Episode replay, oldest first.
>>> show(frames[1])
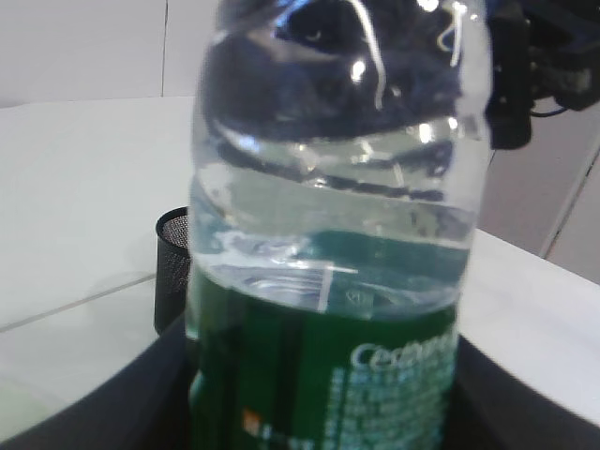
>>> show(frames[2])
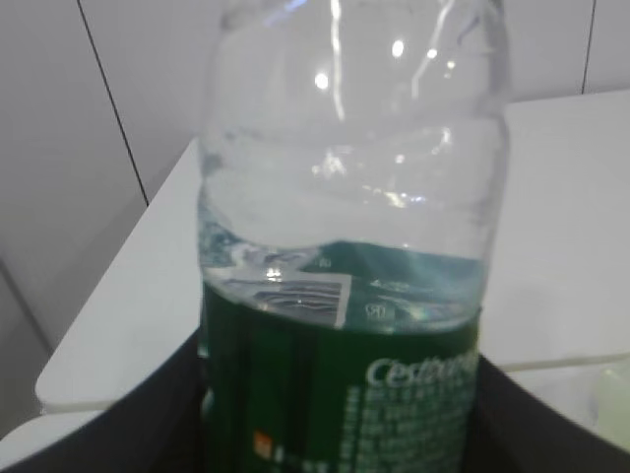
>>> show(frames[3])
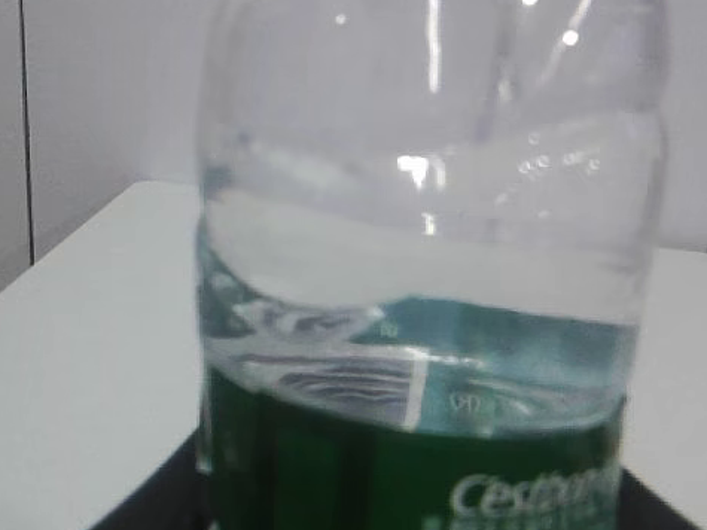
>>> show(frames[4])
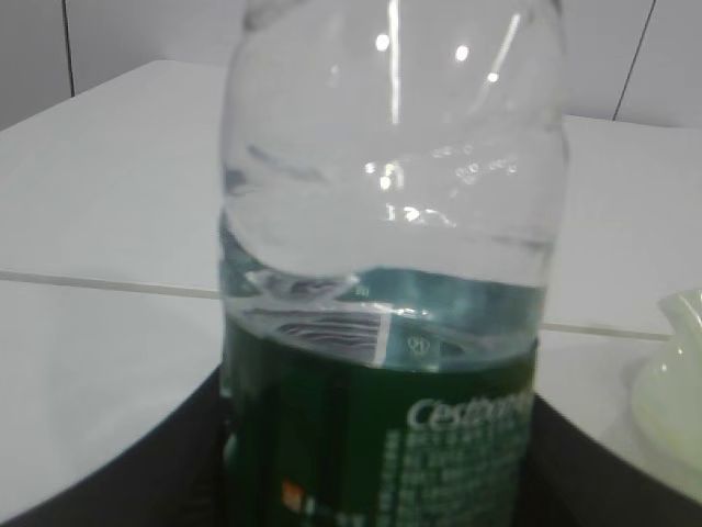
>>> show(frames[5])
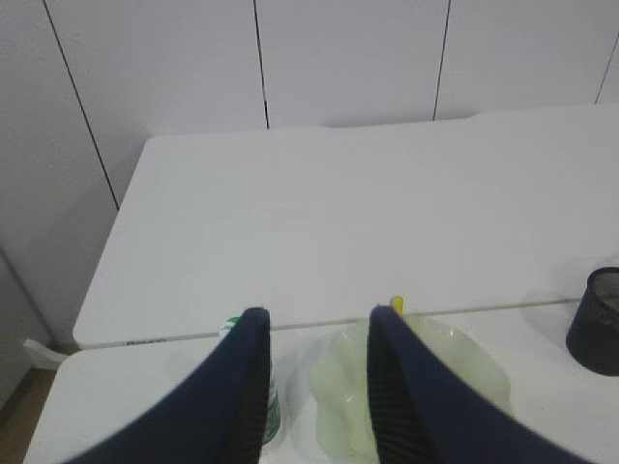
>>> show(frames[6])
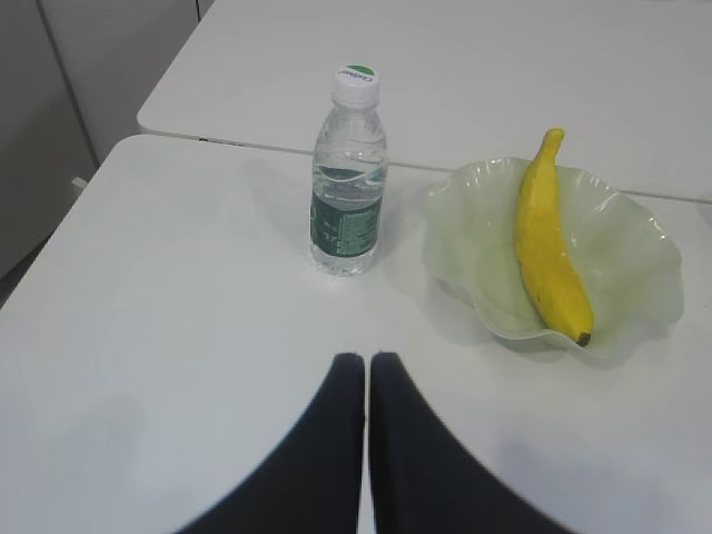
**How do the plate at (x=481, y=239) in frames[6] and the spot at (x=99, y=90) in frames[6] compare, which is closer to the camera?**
plate at (x=481, y=239) in frames[6]

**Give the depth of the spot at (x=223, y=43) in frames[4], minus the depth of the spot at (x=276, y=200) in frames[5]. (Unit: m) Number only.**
-0.146

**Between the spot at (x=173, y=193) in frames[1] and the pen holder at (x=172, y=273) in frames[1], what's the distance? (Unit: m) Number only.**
0.310

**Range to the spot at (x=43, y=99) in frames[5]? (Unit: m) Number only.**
1.027

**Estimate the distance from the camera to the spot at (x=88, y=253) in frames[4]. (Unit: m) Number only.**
0.262

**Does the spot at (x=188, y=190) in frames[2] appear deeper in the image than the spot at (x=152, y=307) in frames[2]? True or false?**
true

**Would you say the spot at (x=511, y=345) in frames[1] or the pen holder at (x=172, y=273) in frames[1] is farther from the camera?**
spot at (x=511, y=345) in frames[1]

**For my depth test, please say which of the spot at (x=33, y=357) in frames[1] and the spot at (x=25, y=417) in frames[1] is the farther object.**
spot at (x=33, y=357) in frames[1]

